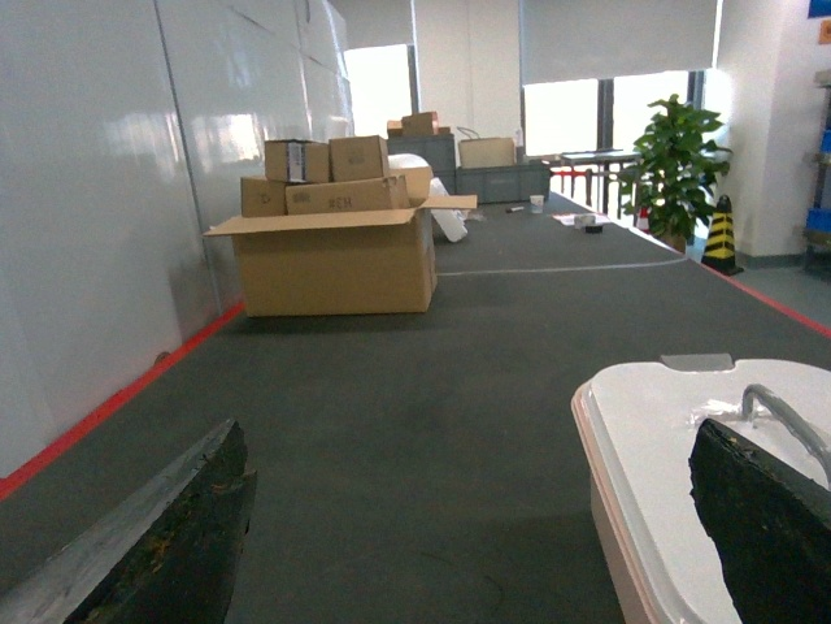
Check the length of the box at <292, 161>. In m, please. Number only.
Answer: 0.15
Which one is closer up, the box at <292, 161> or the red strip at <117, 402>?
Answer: red strip
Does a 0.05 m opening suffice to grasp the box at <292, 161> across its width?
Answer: No
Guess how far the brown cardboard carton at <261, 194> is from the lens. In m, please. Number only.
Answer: 1.26
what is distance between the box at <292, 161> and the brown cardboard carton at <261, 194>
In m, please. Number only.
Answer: 0.11
